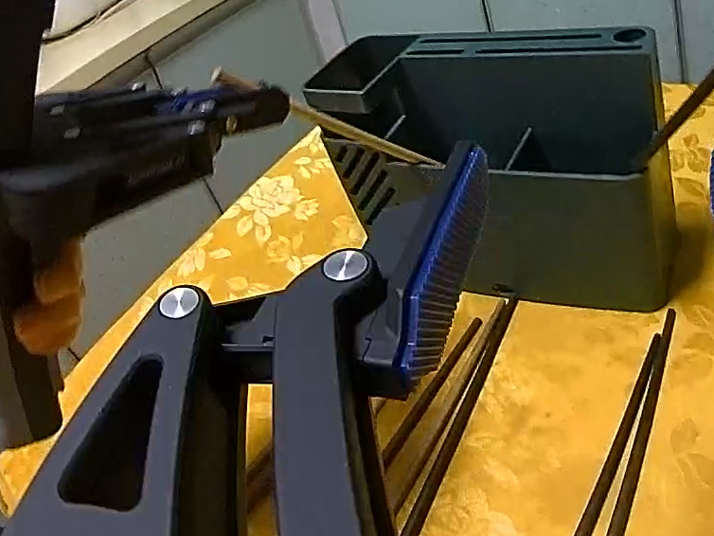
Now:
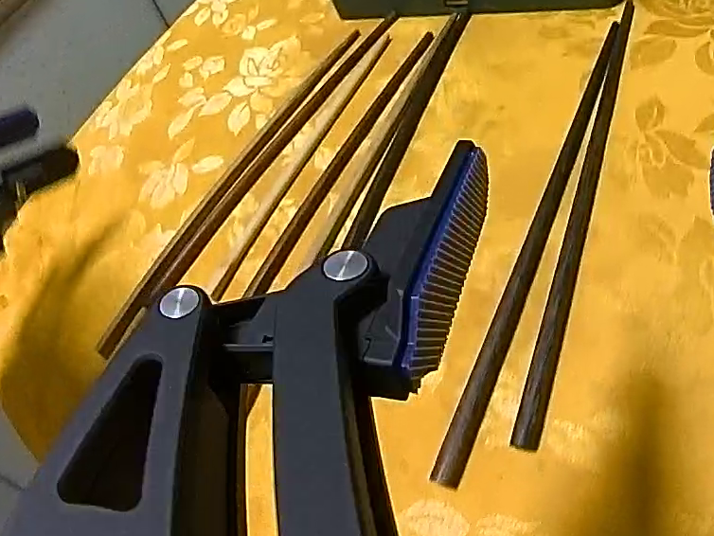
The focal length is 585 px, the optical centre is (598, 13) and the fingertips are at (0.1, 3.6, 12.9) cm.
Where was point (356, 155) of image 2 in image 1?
[411, 440]
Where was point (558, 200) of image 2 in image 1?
[599, 509]
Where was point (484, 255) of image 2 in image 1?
out of view
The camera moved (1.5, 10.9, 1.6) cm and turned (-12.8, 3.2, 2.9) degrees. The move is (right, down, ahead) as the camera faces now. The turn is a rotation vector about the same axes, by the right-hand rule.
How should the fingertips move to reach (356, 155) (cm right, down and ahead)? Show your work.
Match in image 1: (411, 440)
Lens distortion: too large to triangulate
Depth ≈ 27.4 cm
Right of the camera ≈ -12.4 cm
Down from the camera ≈ 7.3 cm
From the fingertips = (right, down, depth) − fingertips = (-12.4, 7.3, 27.4) − (0.1, 3.6, 12.9) = (-12.5, 3.7, 14.5) cm
If I closed now, would that point be between the fingertips? no
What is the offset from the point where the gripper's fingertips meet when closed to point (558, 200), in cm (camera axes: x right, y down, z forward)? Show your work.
Match in image 1: (599, 509)
Lens distortion: too large to triangulate
Depth ≈ 23.4 cm
Right of the camera ≈ -1.7 cm
Down from the camera ≈ 7.8 cm
From the fingertips = (right, down, depth) − fingertips = (-1.7, 7.8, 23.4) − (0.1, 3.6, 12.9) = (-1.8, 4.2, 10.5) cm
If I closed now, would that point be between the fingertips? no
